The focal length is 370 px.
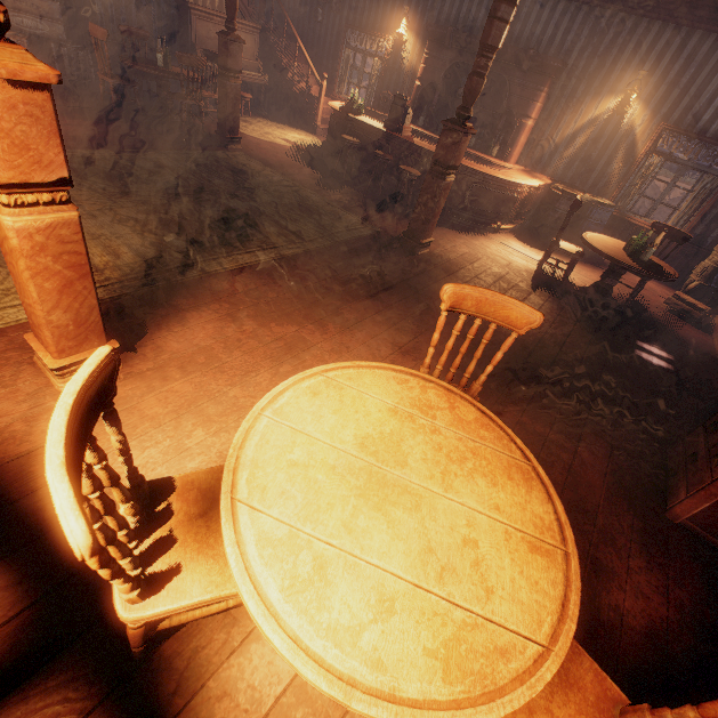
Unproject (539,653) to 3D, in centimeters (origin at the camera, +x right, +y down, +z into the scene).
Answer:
(55, 90, 112)

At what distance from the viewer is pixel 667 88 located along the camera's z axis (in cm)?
670

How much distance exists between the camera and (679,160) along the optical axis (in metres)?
6.92

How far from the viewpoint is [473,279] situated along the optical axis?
5.27m

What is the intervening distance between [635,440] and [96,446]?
4.10m

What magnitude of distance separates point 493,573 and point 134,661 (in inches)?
57.1

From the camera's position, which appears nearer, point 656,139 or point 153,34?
point 656,139

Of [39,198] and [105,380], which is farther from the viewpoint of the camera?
[39,198]

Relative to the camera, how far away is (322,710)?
1491 mm

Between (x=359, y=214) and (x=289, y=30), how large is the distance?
27.1ft

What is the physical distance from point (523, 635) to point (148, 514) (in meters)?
1.36

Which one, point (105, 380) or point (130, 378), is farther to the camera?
point (130, 378)

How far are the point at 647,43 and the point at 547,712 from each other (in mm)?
9907

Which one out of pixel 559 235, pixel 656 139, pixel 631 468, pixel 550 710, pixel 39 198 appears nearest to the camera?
pixel 550 710

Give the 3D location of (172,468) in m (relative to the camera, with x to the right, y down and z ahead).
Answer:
(-1.06, 0.62, 2.08)

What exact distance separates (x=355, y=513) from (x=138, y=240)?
3.68 metres

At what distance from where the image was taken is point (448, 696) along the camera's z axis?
984 millimetres

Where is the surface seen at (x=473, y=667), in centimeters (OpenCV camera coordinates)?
(33, 88, 105)

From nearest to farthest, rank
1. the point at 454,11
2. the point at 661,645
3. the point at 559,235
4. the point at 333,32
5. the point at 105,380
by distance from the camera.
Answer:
the point at 105,380 → the point at 661,645 → the point at 559,235 → the point at 454,11 → the point at 333,32

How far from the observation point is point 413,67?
359 inches

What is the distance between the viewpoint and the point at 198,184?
17.0ft

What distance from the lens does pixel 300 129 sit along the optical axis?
10.0 m

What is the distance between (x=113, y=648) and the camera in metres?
1.47
